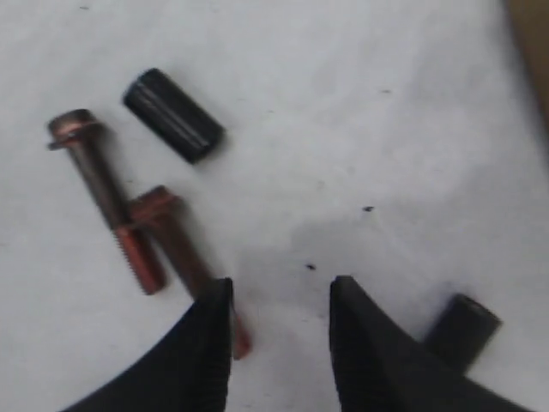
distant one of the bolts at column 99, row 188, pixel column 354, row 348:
bolts at column 99, row 188
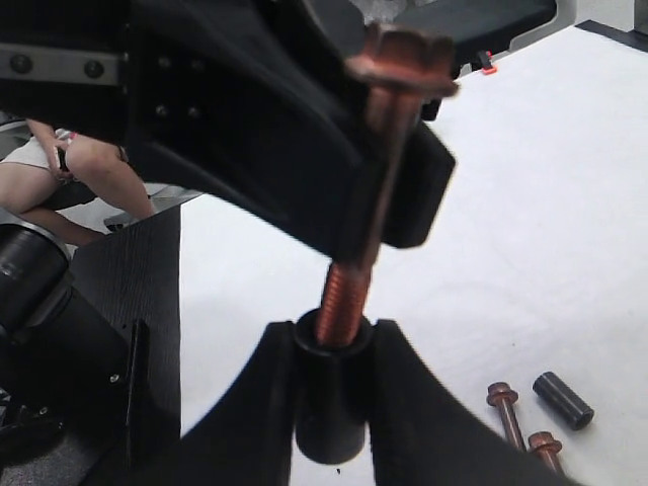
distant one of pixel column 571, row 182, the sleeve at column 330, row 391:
pixel column 571, row 182
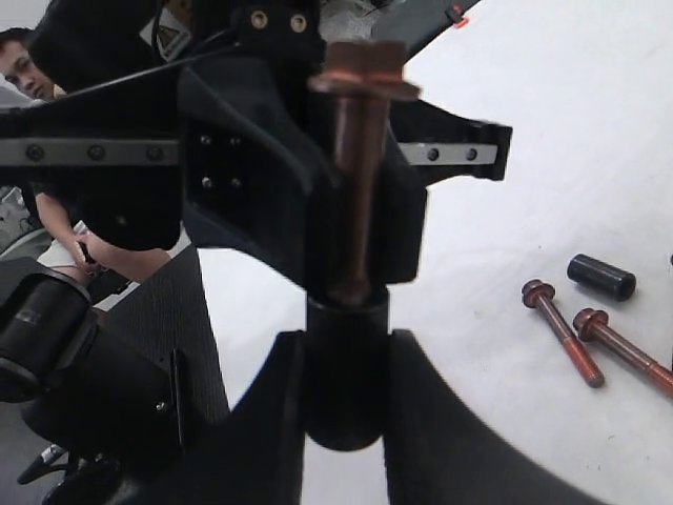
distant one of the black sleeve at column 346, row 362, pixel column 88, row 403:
pixel column 88, row 403
